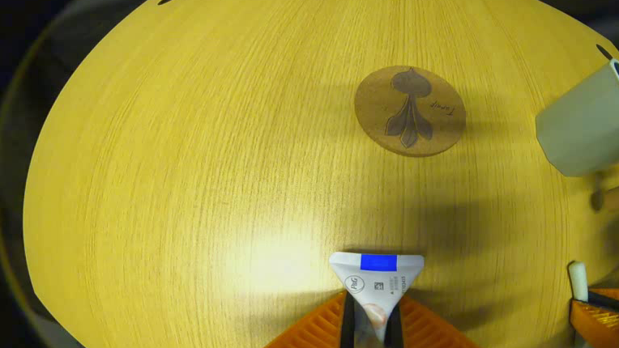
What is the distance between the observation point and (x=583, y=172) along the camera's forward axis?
4.63 inches

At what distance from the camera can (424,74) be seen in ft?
0.587

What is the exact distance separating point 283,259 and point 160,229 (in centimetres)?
10.3

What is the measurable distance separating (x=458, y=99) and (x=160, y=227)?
0.253 meters

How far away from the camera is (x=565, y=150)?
124 millimetres

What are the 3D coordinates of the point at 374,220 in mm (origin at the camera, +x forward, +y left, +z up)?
(151, -39, -32)

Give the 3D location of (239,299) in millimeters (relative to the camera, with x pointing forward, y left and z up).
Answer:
(148, 51, -89)

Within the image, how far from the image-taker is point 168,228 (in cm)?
17.2

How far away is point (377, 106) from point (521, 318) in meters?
0.209

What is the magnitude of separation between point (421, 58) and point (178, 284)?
0.903ft

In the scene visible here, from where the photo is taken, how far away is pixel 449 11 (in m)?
0.207

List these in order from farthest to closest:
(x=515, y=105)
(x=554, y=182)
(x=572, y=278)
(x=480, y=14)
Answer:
(x=480, y=14) → (x=515, y=105) → (x=554, y=182) → (x=572, y=278)

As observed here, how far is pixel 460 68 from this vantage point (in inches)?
7.01

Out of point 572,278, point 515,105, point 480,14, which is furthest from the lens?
point 480,14

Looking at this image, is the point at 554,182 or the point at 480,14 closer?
the point at 554,182

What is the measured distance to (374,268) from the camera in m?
0.120

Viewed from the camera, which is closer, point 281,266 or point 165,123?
point 281,266

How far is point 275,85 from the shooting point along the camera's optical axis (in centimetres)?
19.2

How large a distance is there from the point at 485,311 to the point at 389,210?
4.16 inches

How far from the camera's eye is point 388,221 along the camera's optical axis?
150mm

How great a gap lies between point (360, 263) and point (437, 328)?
0.054 meters

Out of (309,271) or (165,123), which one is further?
(165,123)

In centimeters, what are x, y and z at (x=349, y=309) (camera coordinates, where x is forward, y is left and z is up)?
(11.5, -1.7, -7.8)
